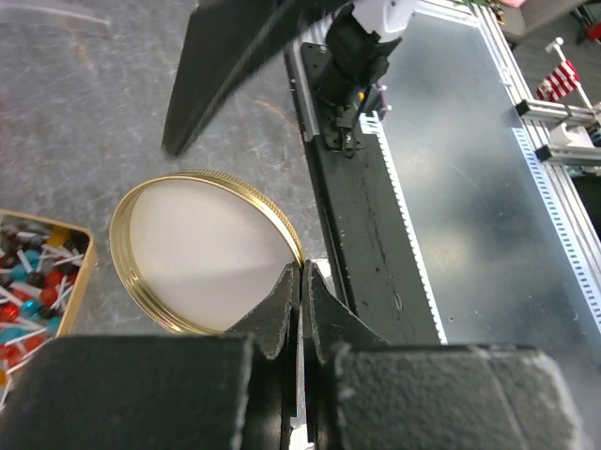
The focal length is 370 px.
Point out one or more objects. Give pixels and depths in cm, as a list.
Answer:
- round gold lid (202, 248): 15.7 cm

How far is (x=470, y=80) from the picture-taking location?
0.755m

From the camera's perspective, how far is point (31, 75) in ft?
1.355

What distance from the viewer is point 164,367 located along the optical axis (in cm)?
3.3

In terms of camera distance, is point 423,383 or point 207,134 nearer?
point 423,383

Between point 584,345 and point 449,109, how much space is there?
465 mm

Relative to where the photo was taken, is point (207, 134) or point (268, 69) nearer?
point (207, 134)

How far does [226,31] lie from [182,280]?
0.348 ft

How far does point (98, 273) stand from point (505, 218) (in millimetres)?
621

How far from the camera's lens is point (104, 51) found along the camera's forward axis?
0.460 metres

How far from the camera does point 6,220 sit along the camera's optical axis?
13.02 inches

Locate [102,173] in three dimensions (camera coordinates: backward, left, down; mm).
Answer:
(-404, 225, -58)

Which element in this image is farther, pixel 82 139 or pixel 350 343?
pixel 82 139

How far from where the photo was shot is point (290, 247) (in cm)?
13.8

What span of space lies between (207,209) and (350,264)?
1.168ft

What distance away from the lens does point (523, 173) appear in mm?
706

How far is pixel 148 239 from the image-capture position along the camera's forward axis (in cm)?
16.0

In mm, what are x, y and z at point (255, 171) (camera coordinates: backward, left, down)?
(-481, 65, -72)
